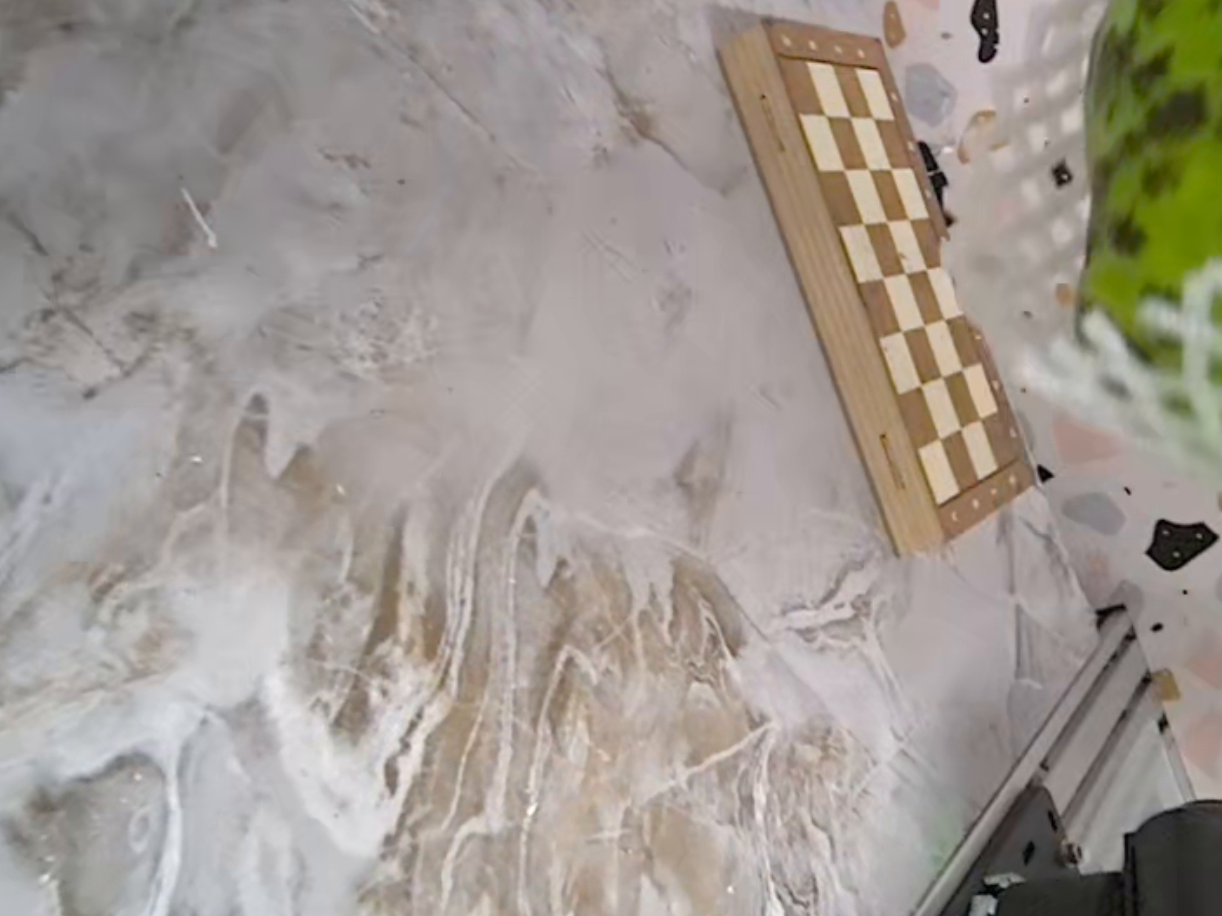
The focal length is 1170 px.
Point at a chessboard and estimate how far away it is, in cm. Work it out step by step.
Position in the image: (814, 91)
Opposite edges: (790, 22), (969, 527)
Size in the image = sqrt((969 - 790)**2 + (527 - 22)**2) = 536 px
Physical size ~ 23.6 cm
Distance from the camera = focal length * physical size / size in the image = 1170 * 23.6 / 536 = 51.5 cm
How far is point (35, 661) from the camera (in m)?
0.252
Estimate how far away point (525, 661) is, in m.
0.359
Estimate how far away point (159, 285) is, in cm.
29.7
